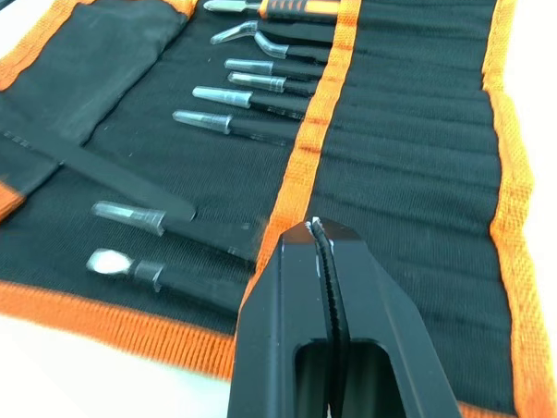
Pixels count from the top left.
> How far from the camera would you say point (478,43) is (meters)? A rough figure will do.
Approx. 0.16 m.
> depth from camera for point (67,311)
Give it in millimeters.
Approx. 103 mm.
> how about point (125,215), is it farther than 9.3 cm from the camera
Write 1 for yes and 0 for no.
1
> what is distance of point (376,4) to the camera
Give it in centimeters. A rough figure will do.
Approx. 17 cm.
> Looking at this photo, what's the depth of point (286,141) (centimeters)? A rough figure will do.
Approx. 14 cm.
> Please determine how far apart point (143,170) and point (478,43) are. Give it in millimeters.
Approx. 151 mm.
